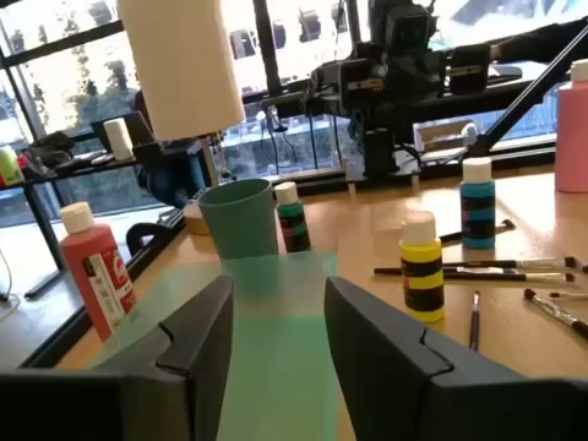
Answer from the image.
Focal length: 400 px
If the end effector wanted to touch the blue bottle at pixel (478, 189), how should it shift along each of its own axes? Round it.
Right: 24 cm / down: 5 cm / forward: 32 cm.

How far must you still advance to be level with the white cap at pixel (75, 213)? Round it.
25 cm.

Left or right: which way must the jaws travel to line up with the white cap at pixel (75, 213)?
Left.

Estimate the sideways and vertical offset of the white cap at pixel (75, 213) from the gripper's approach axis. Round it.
Left: 16 cm / down: 6 cm.

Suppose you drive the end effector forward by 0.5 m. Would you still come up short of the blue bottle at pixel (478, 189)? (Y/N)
N.

